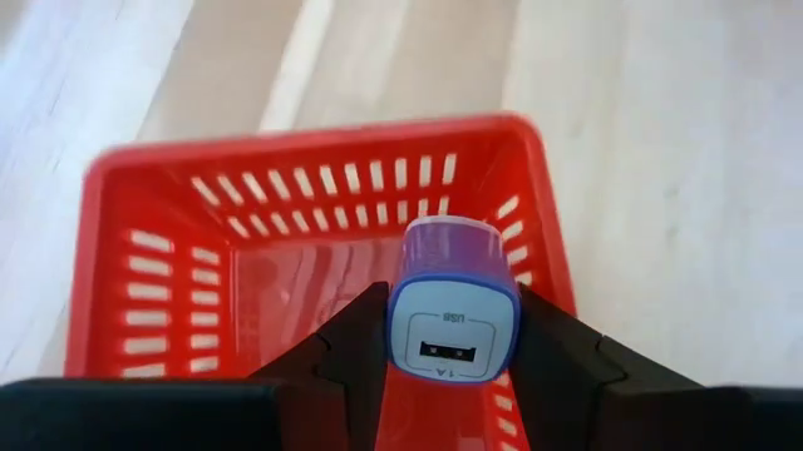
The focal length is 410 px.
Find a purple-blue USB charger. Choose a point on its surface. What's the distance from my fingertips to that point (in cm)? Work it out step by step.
Where the fingertips would meet: pixel (442, 300), depth ≈ 11.0 cm
Purple-blue USB charger: pixel (452, 282), depth ≈ 8.2 cm
Forward = object depth - fingertip depth = 8.2 - 11.0 = -2.8 cm
Right of the fingertips ≈ -0.1 cm
Down from the fingertips ≈ -0.8 cm
Distance = √(forward² + right² + down²) = √((-2.8)² + (-0.1)² + (-0.8)²) = 2.9 cm
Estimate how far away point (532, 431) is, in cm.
8.4
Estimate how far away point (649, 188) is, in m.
0.16
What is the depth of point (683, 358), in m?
0.15
